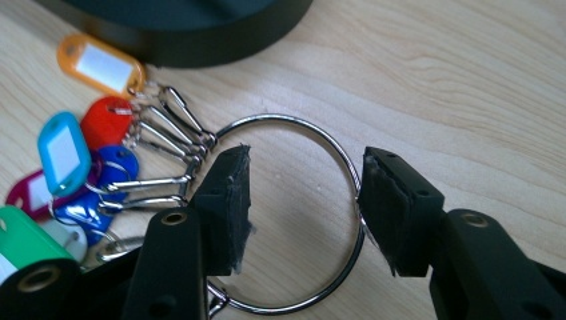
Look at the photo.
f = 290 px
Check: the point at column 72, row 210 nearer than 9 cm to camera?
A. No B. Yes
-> A.
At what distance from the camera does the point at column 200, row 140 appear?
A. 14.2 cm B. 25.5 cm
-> A.
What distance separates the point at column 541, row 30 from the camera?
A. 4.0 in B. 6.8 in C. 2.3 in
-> B.
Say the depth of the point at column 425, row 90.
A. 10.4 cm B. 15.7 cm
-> B.
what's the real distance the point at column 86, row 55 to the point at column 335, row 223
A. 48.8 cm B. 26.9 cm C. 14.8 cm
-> C.
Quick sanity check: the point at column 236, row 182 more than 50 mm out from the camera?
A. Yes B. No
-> A.
